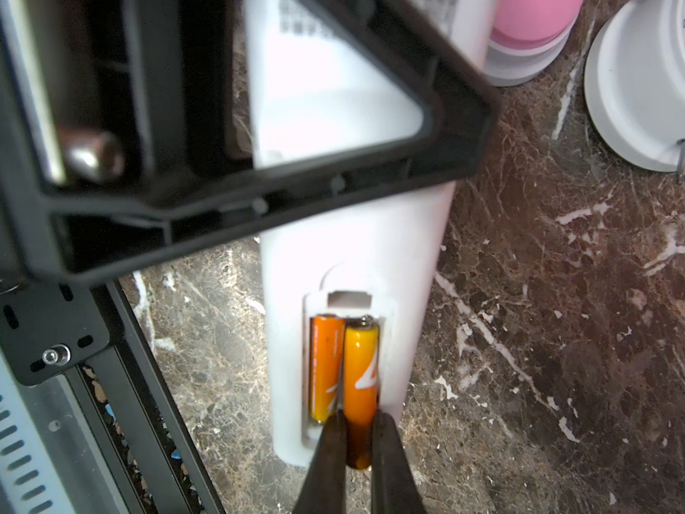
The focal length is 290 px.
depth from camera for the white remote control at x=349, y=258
7.2 centimeters or so.
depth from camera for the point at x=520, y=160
20.3 centimeters or so.
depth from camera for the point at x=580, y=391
19.8 centimeters or so.
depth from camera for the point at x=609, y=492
19.6 centimeters or so.
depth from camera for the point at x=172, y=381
20.8 centimeters or so.
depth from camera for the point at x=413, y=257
7.3 centimeters or so.
